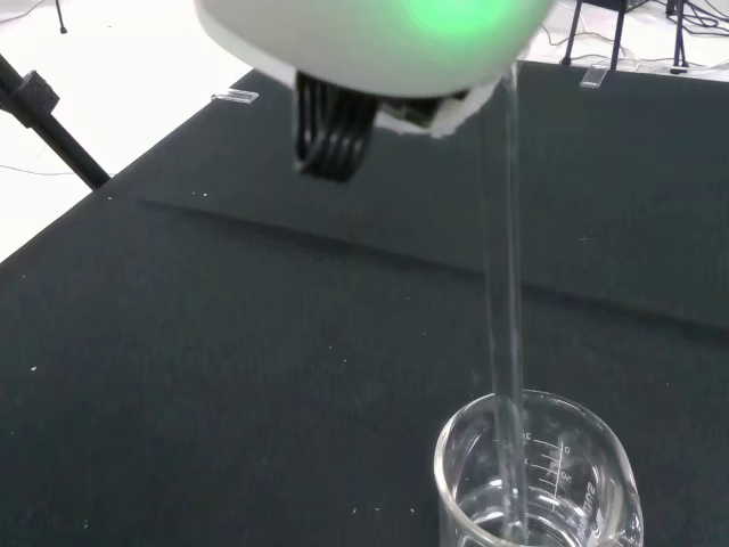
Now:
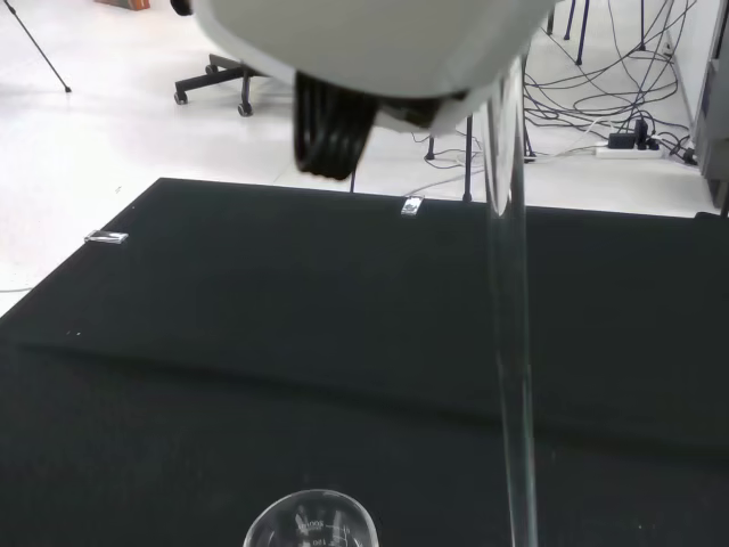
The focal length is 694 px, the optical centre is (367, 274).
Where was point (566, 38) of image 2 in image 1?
out of view
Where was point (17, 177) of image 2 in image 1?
[136, 65]
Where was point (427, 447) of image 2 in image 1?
[635, 358]
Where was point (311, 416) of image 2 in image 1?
[480, 308]
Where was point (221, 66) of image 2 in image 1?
out of view
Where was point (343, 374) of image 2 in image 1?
[517, 262]
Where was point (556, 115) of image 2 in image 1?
[715, 23]
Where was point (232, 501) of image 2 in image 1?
[387, 396]
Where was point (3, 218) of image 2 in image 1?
[122, 105]
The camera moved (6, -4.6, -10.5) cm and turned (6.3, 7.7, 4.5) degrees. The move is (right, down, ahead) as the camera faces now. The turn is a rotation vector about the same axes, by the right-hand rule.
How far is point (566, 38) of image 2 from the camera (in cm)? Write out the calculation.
Match in image 1: out of view, so can't triangulate
Estimated depth: about 345.3 cm
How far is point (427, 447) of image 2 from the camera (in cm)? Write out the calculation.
Match in image 1: (635, 358)
Lens distortion: small
Corrected for the turn = (635, 358) rotated by (-6.3, -7.7, -4.5) degrees = (545, 414)
Shift in x = 545 - 427 = 118 px
Pixels from centre = 545 - 367 = 178 px
Depth = (focal length * move right - pixels from centre * move ahead) / shift = (694 * 6 - 178 * (-10.5)) / 118 = (4164 - (-1869)) / 118 = 6033 / 118 = 51.1 cm
